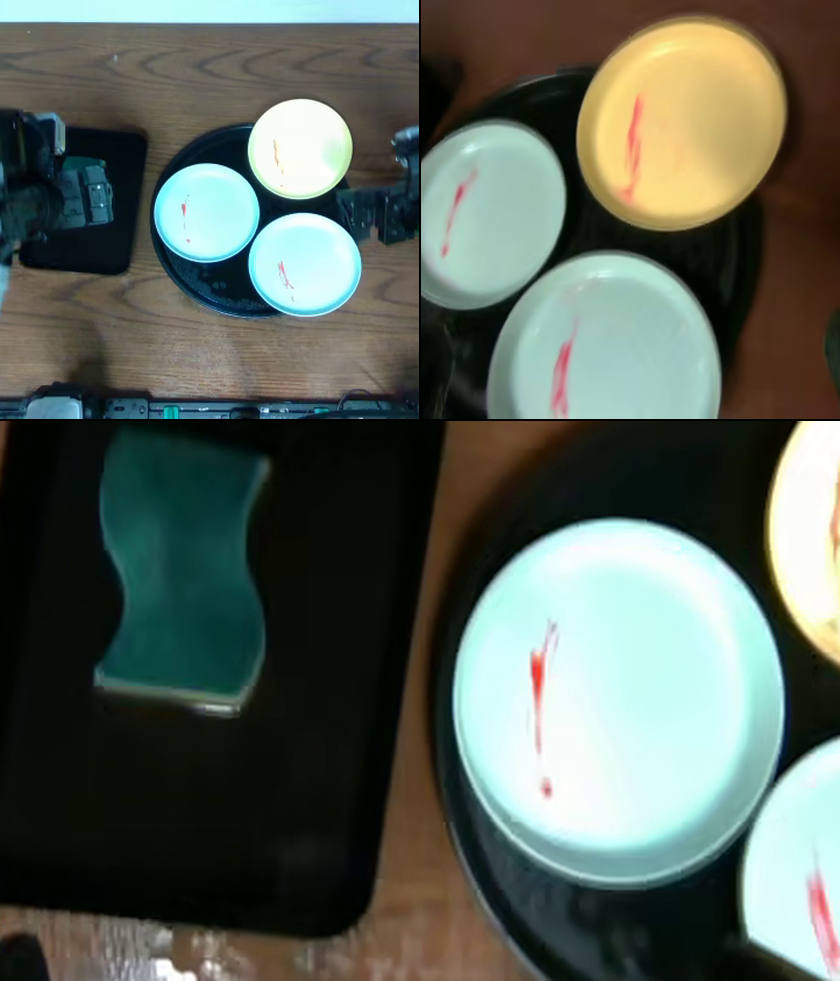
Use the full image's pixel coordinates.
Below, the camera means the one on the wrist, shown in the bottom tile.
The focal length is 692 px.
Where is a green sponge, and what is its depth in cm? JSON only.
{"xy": [185, 570], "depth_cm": 30.9}
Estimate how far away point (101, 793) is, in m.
0.328
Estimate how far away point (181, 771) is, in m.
0.335
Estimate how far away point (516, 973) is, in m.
0.366
